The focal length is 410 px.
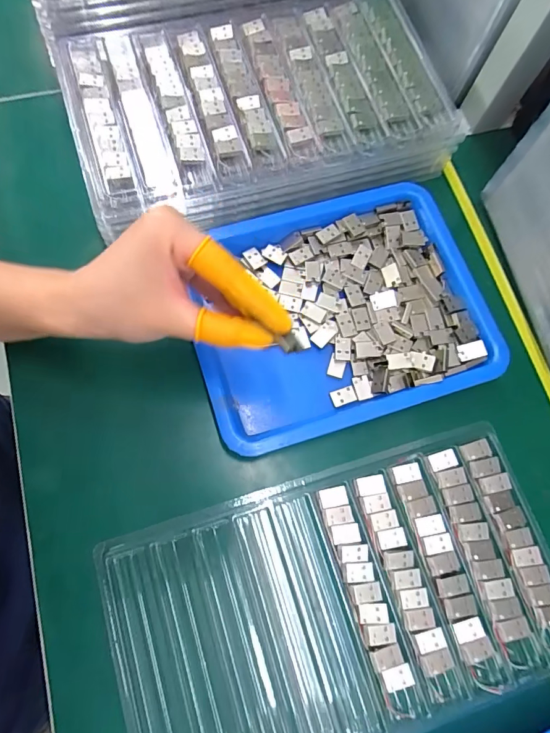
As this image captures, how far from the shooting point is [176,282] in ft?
0.711

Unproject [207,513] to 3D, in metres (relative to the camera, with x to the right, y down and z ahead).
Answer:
(-0.047, 0.102, 0.280)

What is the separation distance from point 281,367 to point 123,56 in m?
0.285

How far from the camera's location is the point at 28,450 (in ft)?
0.933

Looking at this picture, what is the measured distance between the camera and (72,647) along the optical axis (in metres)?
0.249

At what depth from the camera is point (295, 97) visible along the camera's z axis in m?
0.339

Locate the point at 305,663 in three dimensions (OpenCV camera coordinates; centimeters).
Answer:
(1.9, 19.1, 25.9)

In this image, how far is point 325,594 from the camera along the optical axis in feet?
0.879

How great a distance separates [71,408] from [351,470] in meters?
0.212

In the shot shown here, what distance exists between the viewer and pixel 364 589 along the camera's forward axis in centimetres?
26.7

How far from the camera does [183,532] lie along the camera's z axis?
0.271 metres

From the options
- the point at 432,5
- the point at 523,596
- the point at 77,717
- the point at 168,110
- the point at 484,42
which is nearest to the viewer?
the point at 77,717

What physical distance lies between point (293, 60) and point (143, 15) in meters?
0.129

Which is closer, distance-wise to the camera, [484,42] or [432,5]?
[484,42]

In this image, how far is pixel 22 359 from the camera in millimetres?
294

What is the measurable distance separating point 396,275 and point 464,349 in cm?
7.6

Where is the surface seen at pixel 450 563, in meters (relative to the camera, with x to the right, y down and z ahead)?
(0.117, 0.133, 0.277)

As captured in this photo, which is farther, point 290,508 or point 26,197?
point 26,197

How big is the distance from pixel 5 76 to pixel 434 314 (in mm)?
476

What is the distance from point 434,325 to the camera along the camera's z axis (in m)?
0.321

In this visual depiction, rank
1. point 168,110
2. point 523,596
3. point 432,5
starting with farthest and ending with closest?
point 432,5
point 168,110
point 523,596

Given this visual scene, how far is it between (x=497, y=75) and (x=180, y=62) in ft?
0.860
